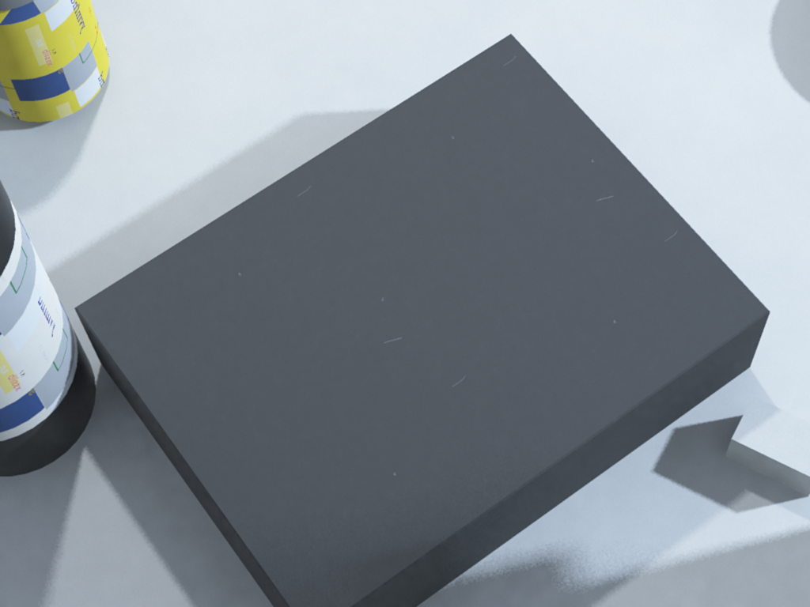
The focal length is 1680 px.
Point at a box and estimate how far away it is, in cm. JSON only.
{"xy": [422, 338], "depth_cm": 70.2}
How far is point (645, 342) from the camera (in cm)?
69.7
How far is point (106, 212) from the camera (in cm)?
80.1
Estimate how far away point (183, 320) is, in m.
0.709
